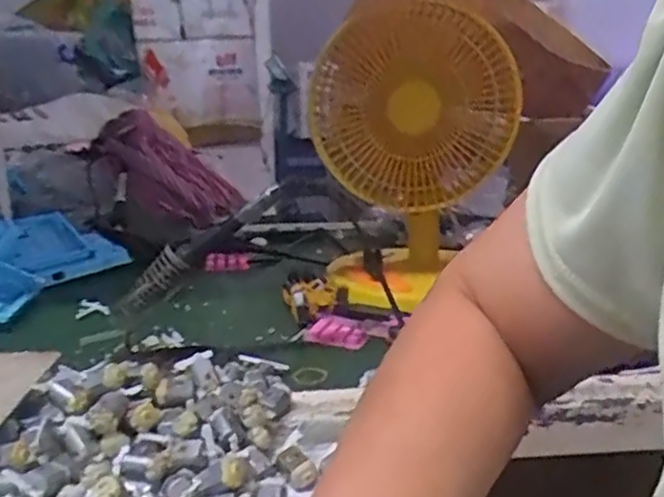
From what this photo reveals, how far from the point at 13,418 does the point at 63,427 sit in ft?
0.11

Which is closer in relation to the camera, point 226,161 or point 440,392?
point 440,392

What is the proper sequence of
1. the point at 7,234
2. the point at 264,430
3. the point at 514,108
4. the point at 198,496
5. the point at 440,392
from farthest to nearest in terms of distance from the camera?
the point at 7,234 > the point at 514,108 > the point at 264,430 > the point at 198,496 > the point at 440,392

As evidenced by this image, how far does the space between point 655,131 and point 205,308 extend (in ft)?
1.96

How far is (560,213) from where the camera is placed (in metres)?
0.30

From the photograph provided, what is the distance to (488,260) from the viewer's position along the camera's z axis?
1.207ft

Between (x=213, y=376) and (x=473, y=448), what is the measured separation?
0.29m

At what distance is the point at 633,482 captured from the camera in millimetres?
618

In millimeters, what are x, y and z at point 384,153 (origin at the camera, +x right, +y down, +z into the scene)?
(55, -99, 727)

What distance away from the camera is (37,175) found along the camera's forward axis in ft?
3.73

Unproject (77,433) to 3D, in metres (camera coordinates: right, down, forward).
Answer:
(-0.178, 0.129, 0.488)

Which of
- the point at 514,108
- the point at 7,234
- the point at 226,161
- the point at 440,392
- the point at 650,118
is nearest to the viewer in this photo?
the point at 650,118

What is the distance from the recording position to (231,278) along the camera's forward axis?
0.88 m

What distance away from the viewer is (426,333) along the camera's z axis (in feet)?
1.15

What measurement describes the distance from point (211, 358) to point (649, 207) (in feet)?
1.32

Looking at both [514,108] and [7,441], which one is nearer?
[7,441]

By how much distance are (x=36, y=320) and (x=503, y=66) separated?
1.855 ft

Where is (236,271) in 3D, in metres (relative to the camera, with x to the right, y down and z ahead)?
(-0.125, 0.031, 0.908)

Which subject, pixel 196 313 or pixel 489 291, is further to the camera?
pixel 196 313

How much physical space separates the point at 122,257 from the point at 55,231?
10.3cm

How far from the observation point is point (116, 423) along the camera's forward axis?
0.47 m

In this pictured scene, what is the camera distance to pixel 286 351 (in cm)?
66.7

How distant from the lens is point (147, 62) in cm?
172.6
